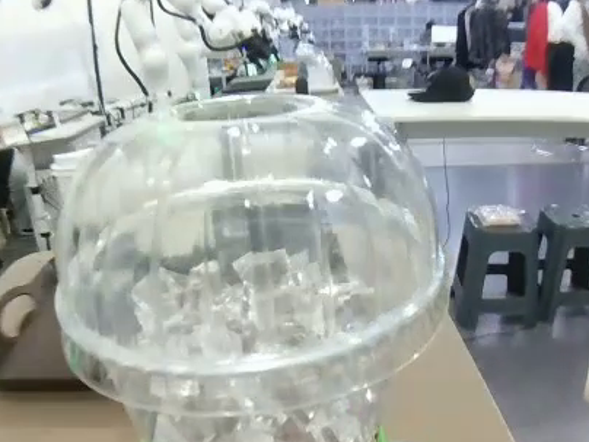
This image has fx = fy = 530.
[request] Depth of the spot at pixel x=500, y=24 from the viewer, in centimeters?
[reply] 555.2 centimeters
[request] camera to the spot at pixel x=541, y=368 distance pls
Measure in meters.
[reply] 1.703 meters
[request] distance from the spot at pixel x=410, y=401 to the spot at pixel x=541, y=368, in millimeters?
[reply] 1562 millimeters
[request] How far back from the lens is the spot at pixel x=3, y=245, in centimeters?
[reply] 317.5 centimeters
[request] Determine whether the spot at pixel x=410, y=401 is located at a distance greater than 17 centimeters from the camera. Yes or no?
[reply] yes
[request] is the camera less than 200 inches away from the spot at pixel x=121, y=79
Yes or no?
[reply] yes
